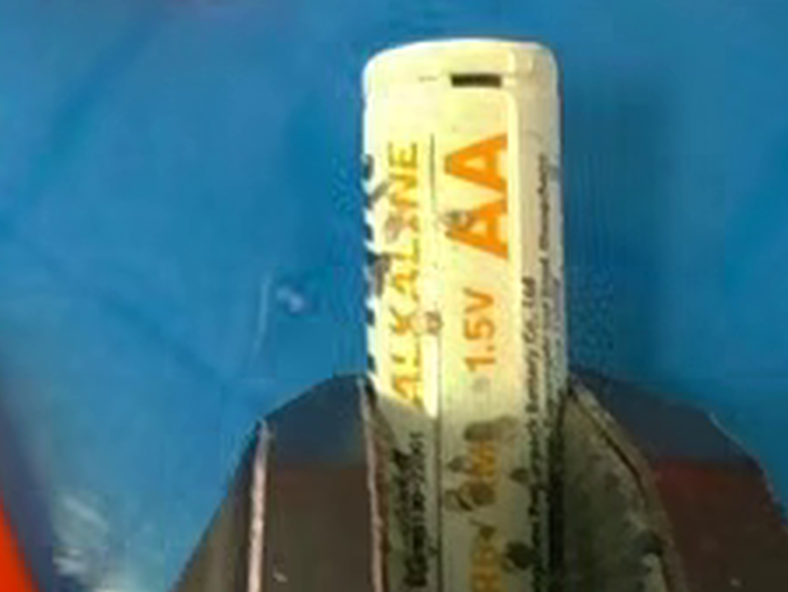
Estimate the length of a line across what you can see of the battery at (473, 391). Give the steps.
Actual span ≈ 1.3 cm
Edge pixels: (377, 394), (563, 390)
Span in the image = √((563 - 377)² + (394 - 390)²) = 186 px
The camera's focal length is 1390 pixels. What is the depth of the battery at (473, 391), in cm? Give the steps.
Depth = focal length · actual span / span in the image = 1390 · 1.3 / 186 = 9.7 cm
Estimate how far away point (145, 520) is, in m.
0.12
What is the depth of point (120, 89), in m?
0.13
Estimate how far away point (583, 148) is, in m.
0.11
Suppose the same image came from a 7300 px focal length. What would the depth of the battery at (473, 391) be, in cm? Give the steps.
Depth = focal length · actual span / span in the image = 7300 · 1.3 / 186 = 51.0 cm
